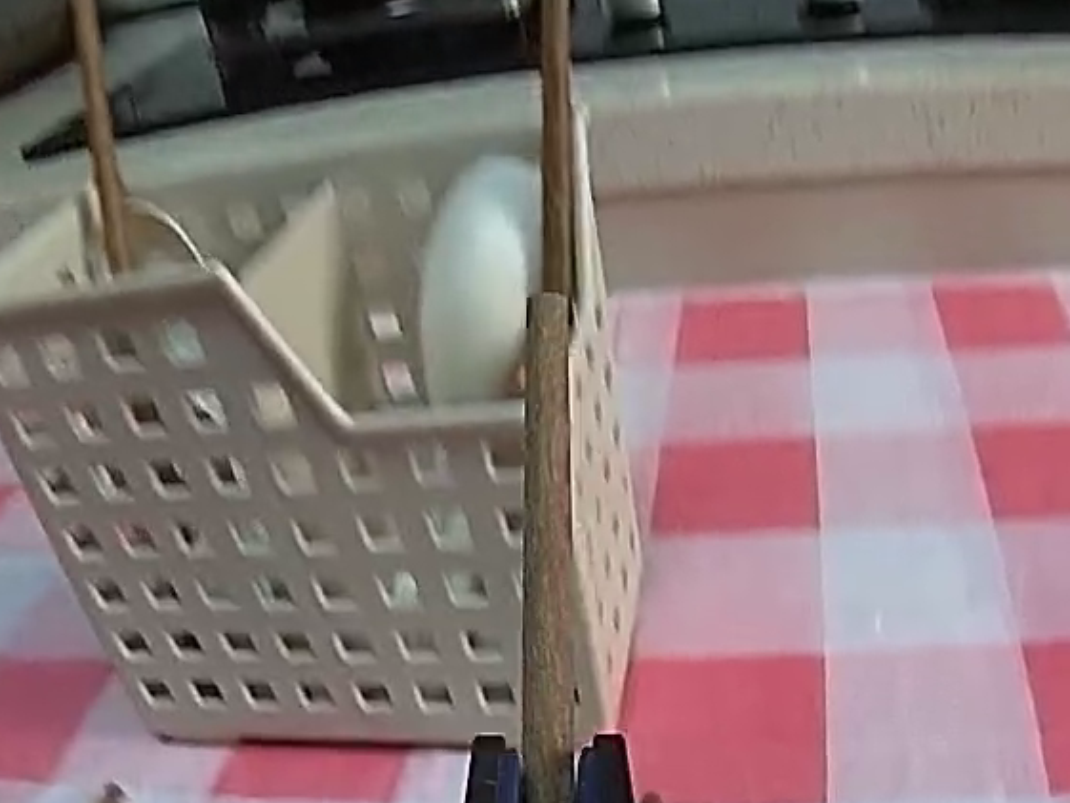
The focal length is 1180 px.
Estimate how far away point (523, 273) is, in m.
0.28
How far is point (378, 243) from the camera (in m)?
0.31
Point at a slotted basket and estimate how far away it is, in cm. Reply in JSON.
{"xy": [287, 542], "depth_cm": 27.9}
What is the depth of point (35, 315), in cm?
25.2
